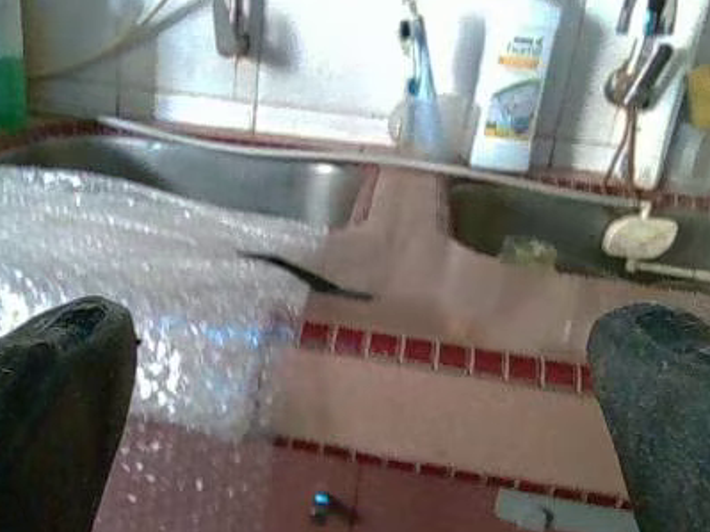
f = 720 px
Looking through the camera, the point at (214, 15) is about 32.5in away.
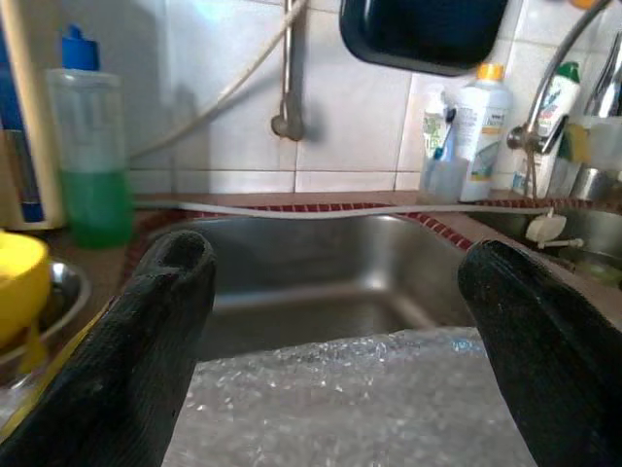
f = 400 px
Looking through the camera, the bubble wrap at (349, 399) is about 8.6in away.
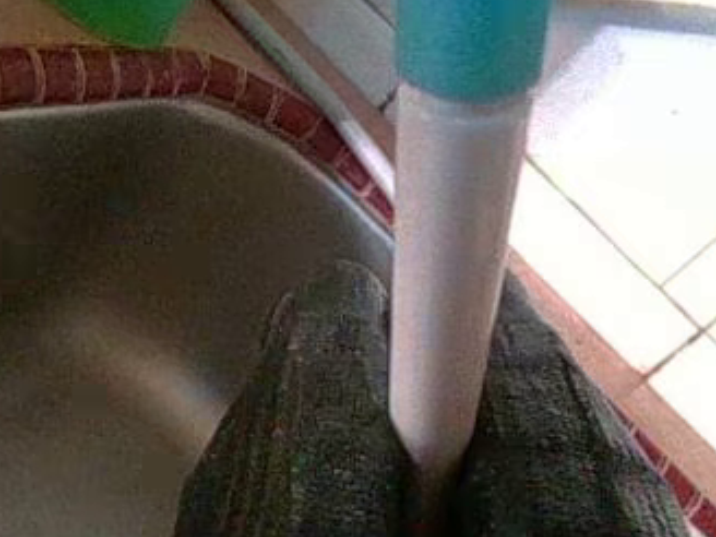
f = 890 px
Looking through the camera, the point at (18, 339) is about 13.9in away.
